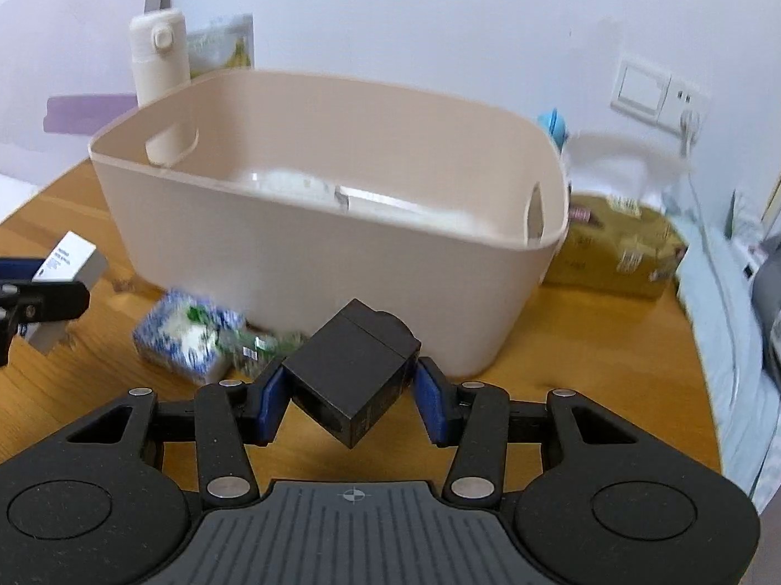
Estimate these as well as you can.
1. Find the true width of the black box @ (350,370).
4.2 centimetres
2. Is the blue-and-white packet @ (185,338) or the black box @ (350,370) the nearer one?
the black box
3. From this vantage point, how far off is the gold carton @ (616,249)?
27.6 centimetres
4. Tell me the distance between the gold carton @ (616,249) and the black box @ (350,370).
26.2 centimetres
